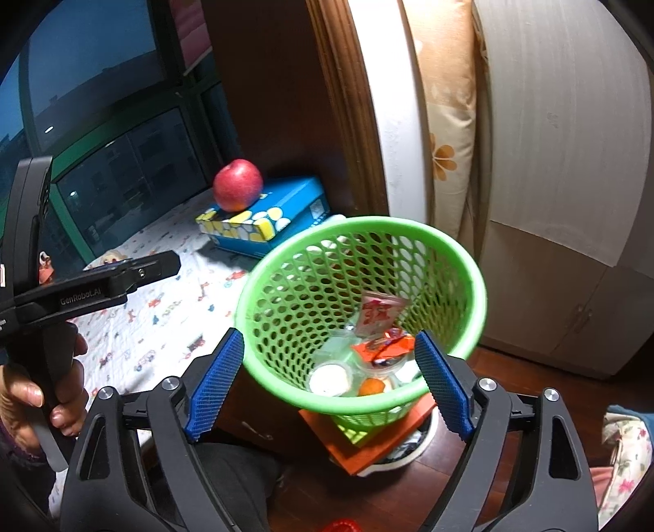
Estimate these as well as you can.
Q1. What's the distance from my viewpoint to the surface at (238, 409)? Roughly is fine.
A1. About 34 cm.

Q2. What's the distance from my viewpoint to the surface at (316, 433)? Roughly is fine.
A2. About 43 cm.

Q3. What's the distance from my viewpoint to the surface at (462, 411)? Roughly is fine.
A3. About 6 cm.

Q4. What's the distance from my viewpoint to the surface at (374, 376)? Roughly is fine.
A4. About 36 cm.

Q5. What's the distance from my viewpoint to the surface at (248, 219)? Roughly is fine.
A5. About 36 cm.

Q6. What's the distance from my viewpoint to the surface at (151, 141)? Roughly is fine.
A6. About 68 cm.

